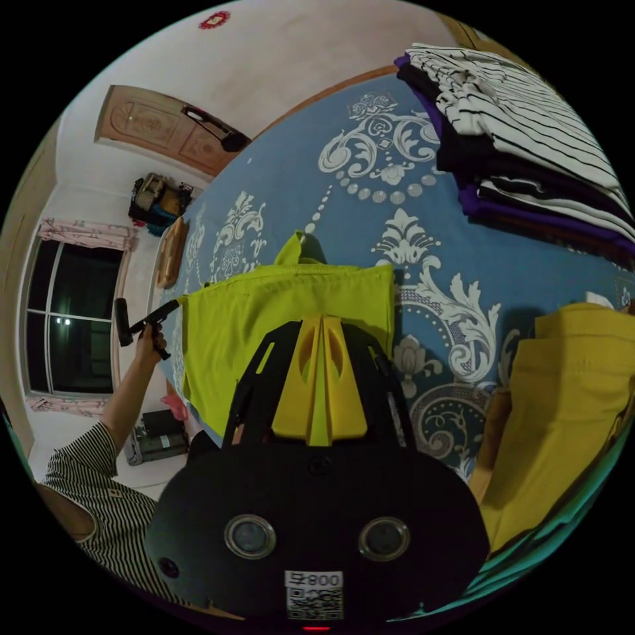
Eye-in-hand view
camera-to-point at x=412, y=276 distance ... 0.215m
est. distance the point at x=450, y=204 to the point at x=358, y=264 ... 0.162m
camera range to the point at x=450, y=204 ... 0.183m
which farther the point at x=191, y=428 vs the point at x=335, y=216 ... the point at x=191, y=428
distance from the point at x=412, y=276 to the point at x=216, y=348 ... 0.499m
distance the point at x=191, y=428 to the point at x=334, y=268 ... 3.849m
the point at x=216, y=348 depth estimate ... 0.471m
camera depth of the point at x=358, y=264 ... 0.263m
